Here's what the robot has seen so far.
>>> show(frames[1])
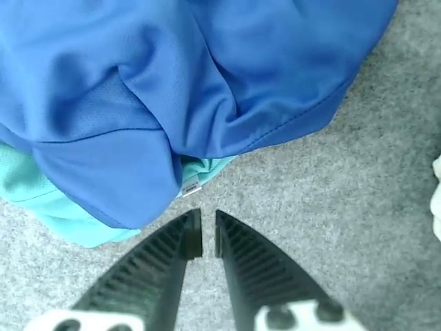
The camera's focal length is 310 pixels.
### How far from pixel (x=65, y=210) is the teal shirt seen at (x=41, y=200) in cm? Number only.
1.6

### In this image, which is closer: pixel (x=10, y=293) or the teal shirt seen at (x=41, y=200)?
teal shirt seen at (x=41, y=200)

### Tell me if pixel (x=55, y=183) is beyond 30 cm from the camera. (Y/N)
N.

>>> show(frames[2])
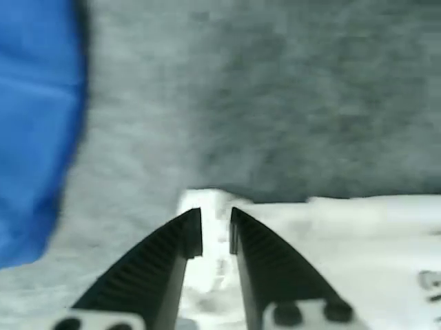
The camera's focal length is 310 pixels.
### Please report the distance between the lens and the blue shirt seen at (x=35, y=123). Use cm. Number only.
10.7

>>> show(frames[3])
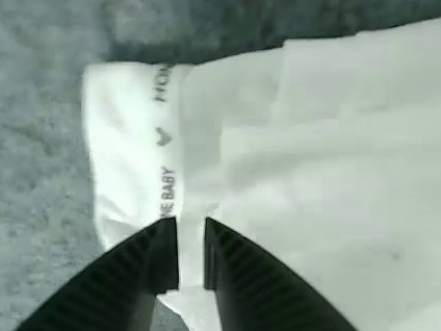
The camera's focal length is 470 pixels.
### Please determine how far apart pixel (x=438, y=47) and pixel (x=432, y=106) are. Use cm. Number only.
1.5

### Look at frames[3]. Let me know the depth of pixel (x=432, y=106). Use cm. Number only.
12.2

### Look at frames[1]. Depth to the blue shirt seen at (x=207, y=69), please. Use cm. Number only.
16.6

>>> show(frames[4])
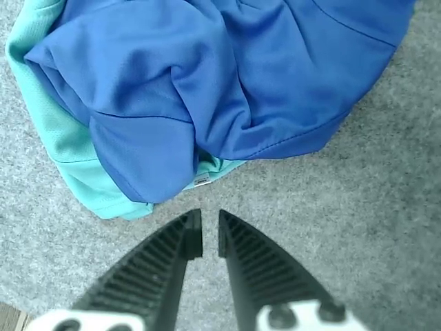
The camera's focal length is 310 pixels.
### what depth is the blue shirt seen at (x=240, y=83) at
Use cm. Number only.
22.4

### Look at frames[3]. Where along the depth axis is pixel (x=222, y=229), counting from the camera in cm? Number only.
12.7

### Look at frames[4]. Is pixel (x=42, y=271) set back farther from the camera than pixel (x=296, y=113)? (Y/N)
Y.

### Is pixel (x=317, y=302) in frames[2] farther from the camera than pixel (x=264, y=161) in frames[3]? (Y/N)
N.

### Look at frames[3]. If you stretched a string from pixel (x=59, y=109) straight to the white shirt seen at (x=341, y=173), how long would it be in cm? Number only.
8.3

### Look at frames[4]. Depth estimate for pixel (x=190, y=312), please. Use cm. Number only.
27.2

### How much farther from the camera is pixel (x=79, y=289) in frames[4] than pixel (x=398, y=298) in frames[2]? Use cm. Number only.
14.2

